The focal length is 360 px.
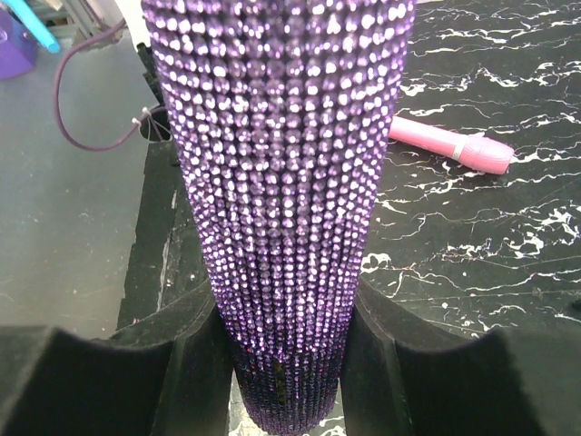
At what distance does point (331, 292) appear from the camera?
3.25 inches

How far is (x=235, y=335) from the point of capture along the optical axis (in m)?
0.10

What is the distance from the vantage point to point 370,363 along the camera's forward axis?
2.93 inches

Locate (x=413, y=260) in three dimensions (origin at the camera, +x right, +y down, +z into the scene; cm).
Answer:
(15.6, 4.9, 45.2)

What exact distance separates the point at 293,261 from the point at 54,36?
0.99 m

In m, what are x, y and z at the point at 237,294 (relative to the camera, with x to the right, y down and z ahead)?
(-0.012, 0.017, 0.082)

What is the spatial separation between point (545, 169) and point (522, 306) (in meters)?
0.21

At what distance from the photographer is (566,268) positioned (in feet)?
1.39

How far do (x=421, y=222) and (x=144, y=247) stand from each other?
1.268 ft

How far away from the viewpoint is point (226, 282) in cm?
8.2

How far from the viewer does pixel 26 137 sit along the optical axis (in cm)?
65.1

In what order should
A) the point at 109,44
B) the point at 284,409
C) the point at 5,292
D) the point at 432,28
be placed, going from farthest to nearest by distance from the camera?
the point at 109,44
the point at 432,28
the point at 5,292
the point at 284,409

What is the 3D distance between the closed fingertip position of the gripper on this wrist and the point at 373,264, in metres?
0.33

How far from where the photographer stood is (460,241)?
456 millimetres

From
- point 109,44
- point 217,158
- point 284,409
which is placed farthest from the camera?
point 109,44

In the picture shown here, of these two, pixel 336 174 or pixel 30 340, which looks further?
pixel 336 174

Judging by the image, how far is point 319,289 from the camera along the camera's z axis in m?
0.08

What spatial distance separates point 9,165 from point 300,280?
747 millimetres

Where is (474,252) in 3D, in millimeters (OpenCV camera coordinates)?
(231, 39, 447)

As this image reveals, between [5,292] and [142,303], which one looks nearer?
[142,303]

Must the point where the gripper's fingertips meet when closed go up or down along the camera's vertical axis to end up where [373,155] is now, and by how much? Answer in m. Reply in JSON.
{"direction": "up", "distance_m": 0.032}

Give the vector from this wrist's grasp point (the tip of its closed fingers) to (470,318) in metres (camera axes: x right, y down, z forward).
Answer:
(0.210, 0.092, 0.261)

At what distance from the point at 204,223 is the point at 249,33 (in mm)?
39

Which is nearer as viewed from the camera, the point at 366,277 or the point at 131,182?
the point at 366,277

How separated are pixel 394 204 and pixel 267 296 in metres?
0.44

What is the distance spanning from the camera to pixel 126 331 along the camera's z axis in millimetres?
78

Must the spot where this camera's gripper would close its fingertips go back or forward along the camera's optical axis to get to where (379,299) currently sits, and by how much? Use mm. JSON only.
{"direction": "back", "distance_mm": 49}
